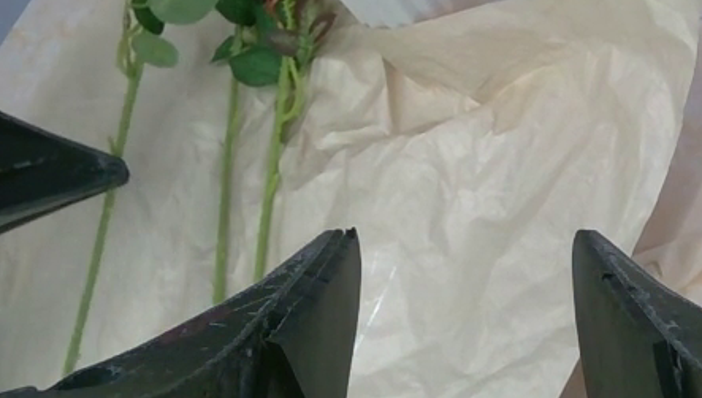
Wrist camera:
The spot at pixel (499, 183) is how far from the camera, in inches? 14.0 inches
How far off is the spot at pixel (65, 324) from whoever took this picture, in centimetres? 52.3 centimetres
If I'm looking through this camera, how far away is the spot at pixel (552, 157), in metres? 0.340 metres
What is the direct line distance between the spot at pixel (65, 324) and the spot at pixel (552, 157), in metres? 0.364 metres
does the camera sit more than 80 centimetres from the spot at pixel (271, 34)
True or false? false
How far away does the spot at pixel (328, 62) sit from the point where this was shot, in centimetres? 48.2 centimetres
